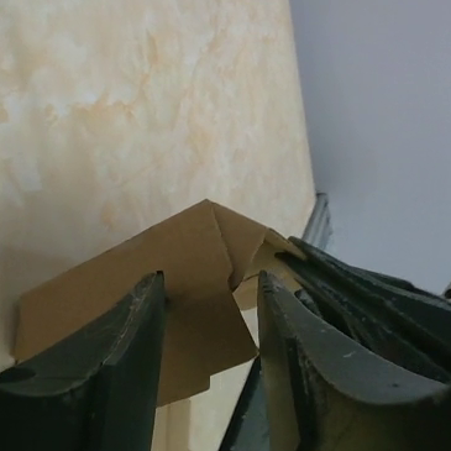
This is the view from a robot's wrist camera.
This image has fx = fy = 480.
The remaining forward travel before the fingers are even with the small brown cardboard box at (209,250) is 1.0 cm.
